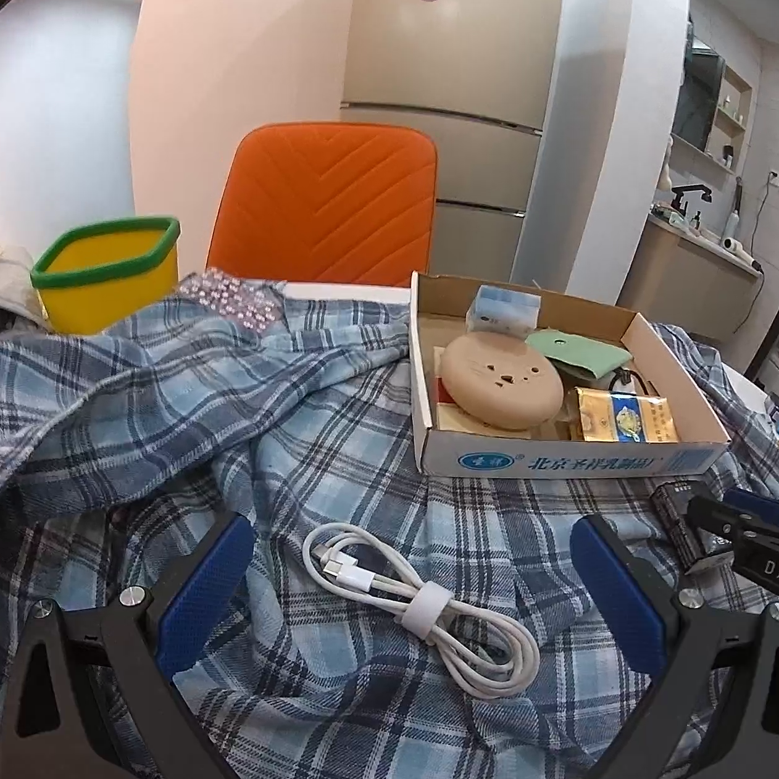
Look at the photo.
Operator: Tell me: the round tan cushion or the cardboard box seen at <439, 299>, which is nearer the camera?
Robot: The nearer one is the round tan cushion.
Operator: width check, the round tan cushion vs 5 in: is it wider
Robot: Nope
